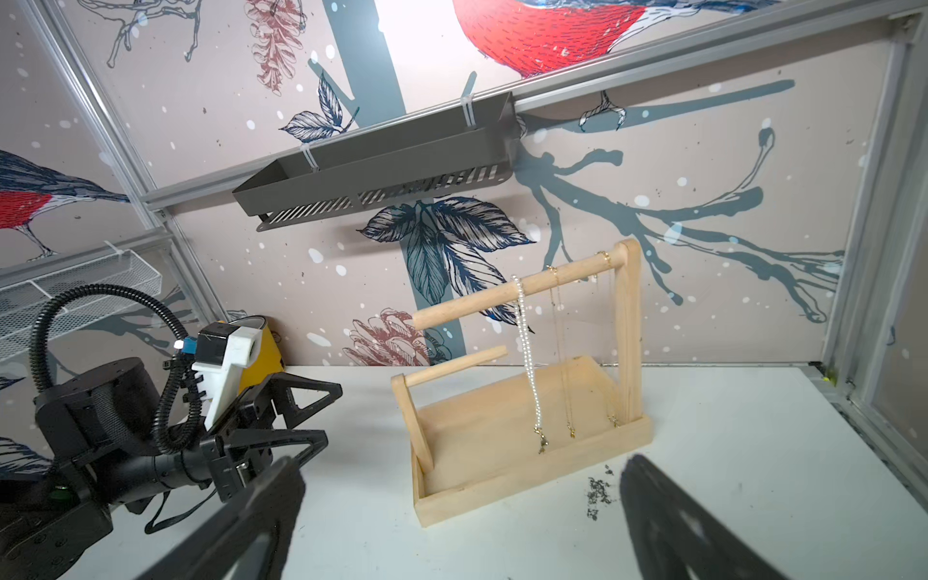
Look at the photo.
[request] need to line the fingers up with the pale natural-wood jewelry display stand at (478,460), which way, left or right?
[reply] Should be right.
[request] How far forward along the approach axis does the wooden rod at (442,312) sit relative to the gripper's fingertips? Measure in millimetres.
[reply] Close to 205 millimetres.
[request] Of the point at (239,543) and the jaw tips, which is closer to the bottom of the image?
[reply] The point at (239,543) is nearer the bottom of the image than the jaw tips.
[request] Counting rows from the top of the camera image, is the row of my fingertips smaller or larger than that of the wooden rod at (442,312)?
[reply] The row number is larger for the fingertips.
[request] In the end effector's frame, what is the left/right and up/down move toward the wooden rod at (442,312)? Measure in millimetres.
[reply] The gripper should go 20 millimetres to the left and 72 millimetres down.
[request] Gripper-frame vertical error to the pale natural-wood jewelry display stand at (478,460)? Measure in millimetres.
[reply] You'd move 314 millimetres down.
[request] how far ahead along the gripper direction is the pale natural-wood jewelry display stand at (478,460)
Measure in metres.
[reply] About 0.240 metres.
